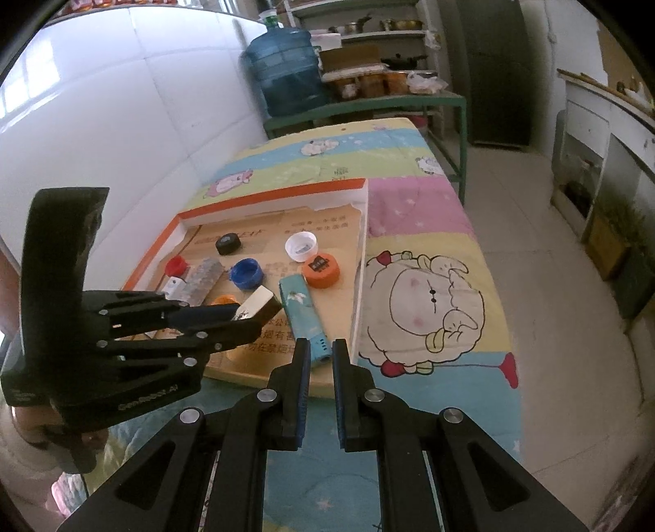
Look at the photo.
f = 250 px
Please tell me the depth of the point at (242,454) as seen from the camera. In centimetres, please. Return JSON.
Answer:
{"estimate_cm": 5.2}
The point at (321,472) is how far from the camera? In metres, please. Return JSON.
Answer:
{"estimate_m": 0.119}
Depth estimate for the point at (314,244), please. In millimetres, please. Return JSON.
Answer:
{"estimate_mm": 231}
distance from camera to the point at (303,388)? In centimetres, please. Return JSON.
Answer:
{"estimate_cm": 8.9}
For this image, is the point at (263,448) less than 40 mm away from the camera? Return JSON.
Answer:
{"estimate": false}
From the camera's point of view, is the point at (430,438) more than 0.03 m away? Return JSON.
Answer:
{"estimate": true}
